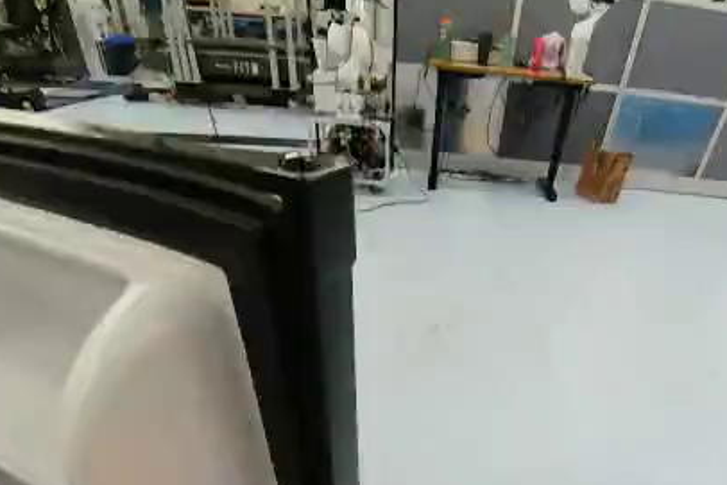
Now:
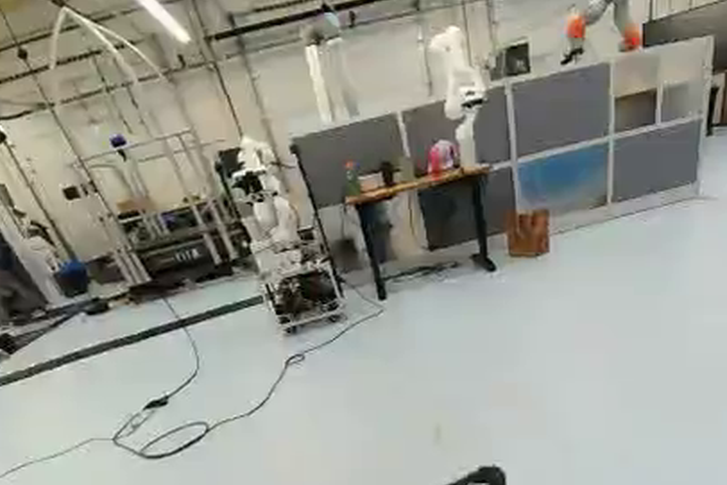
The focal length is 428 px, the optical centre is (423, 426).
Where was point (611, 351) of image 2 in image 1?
[628, 316]
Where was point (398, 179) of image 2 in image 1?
[493, 60]
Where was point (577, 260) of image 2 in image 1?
[642, 221]
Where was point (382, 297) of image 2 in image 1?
[431, 187]
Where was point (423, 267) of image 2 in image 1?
[484, 172]
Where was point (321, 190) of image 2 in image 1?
[407, 42]
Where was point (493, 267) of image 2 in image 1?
[554, 197]
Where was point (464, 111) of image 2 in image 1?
[590, 7]
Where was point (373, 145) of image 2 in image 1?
[480, 9]
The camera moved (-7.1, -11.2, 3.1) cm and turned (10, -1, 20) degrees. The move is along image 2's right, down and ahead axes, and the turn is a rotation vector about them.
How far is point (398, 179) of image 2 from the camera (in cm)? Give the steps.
In image 1: (493, 60)
Lens distortion: small
Corrected for the turn = (493, 60) rotated by (-10, 1, -20) degrees = (389, 170)
Parallax in x = 389 - 398 = -9 px, too small to triangulate
Estimated depth ~ 327.9 cm
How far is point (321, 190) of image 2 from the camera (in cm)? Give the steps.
In image 1: (407, 42)
Lens distortion: small
Corrected for the turn = (407, 42) rotated by (-10, 1, -20) degrees = (313, 182)
Parallax in x = 313 - 321 = -8 px, too small to triangulate
Estimated depth ~ 324.6 cm
